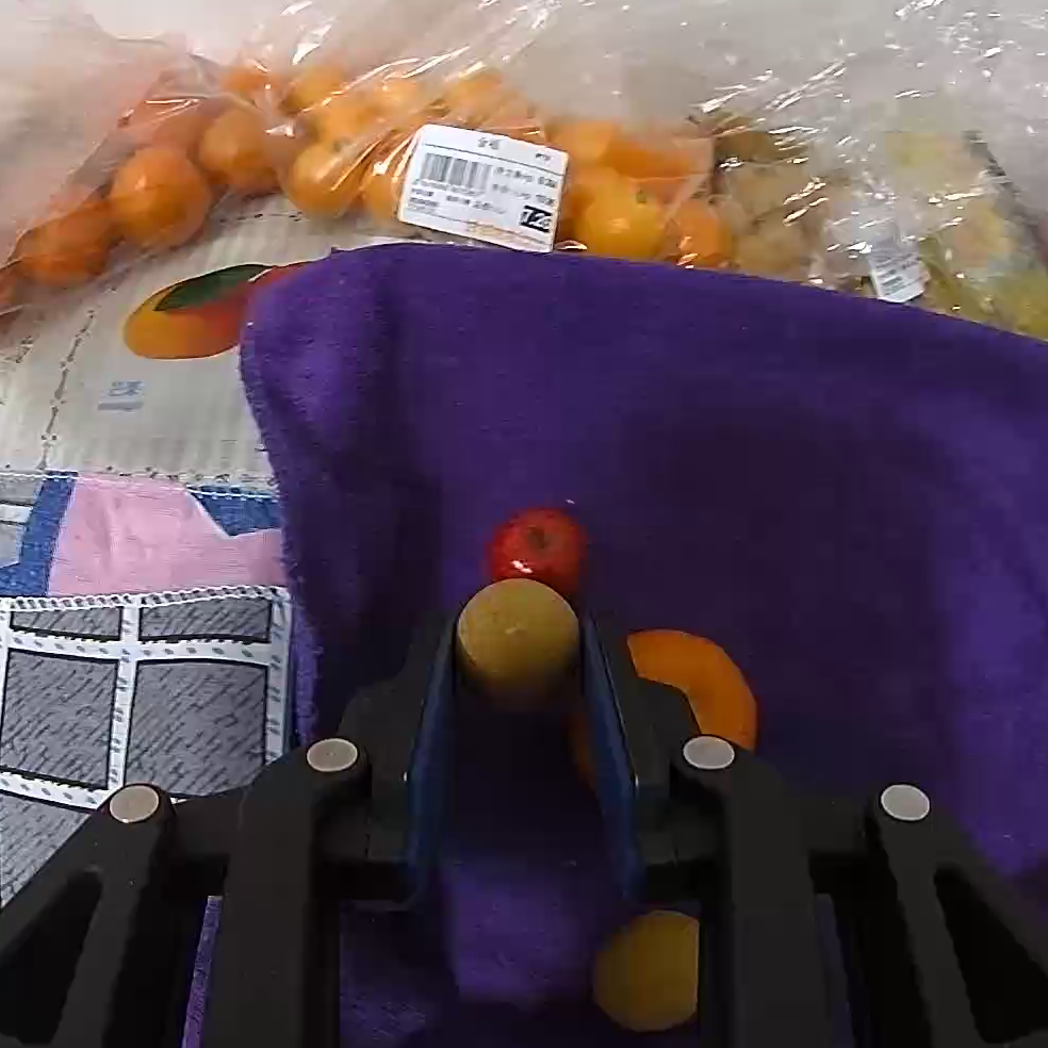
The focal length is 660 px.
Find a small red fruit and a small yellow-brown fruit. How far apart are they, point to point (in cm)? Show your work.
Small red fruit: at (541, 547), depth: about 14.7 cm
Small yellow-brown fruit: at (518, 638), depth: about 10.9 cm
Difference in the image plane: about 1.2 cm
Depth difference = 14.7 - 10.9 = 3.8 cm
Total distance = sqrt(difference in the image plane^2 + depth difference^2) = sqrt(1.2^2 + 3.8^2) = 4.0 cm
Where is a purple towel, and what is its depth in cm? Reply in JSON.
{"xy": [795, 449], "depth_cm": 19.1}
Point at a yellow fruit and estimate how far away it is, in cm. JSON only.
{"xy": [648, 971], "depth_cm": 9.7}
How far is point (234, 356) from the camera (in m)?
0.192
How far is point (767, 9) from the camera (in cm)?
18.7
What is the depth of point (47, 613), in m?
0.139
